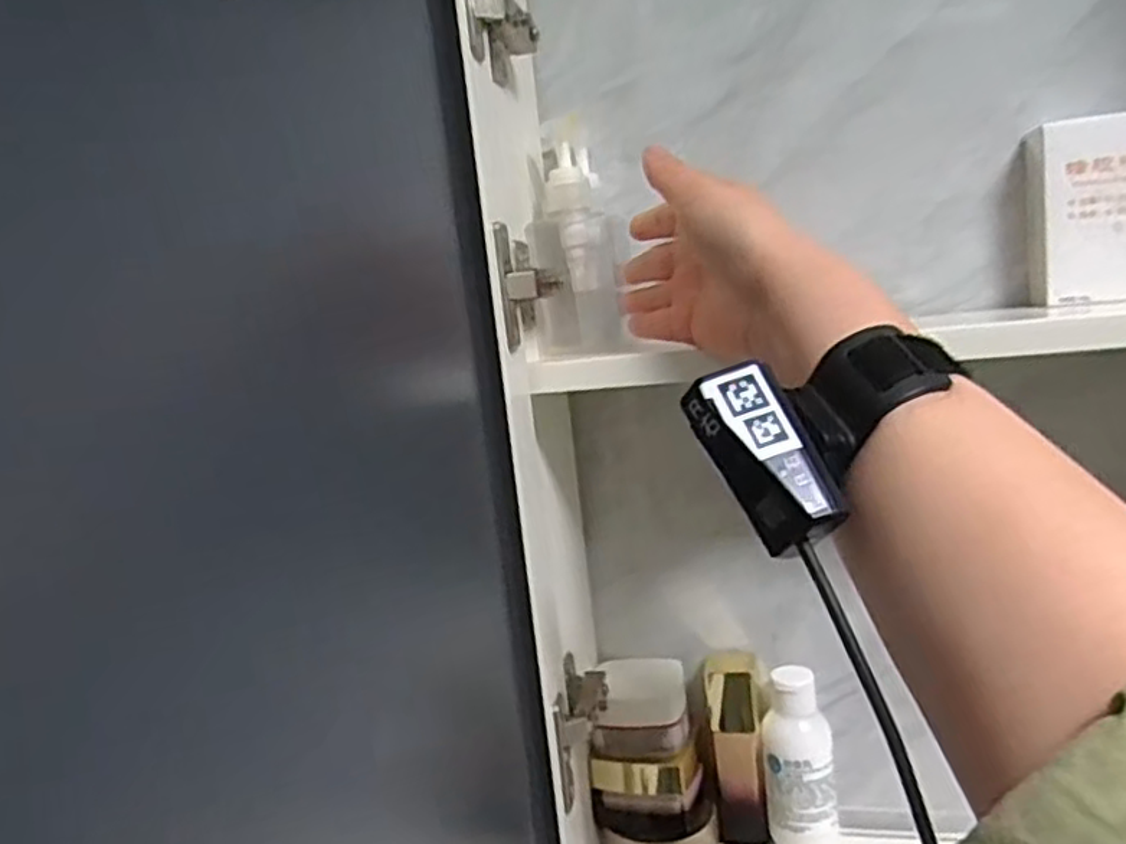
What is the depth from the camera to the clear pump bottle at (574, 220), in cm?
52.5
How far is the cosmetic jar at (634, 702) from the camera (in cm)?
55.4
